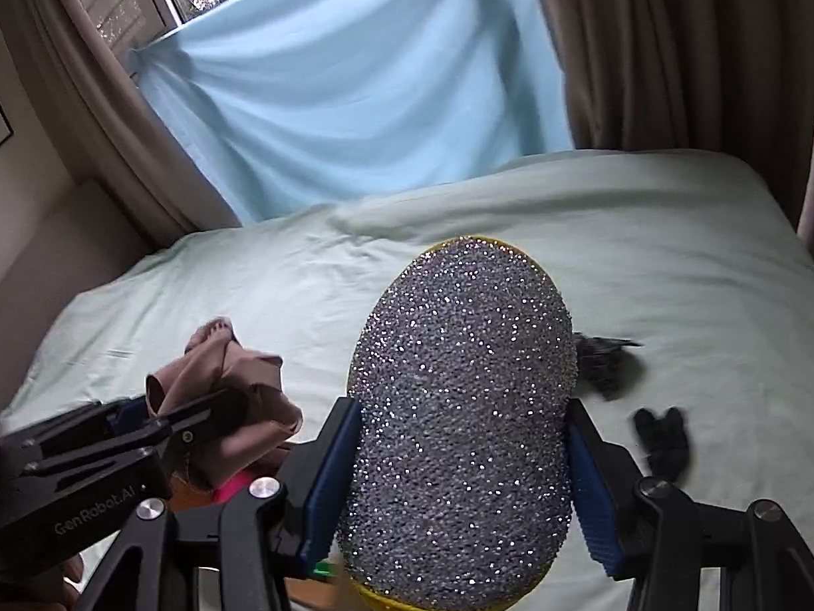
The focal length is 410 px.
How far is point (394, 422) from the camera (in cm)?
10.3
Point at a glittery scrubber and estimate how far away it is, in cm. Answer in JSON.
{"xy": [461, 421], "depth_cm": 9.9}
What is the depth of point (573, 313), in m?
0.511
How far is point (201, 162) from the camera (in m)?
1.158
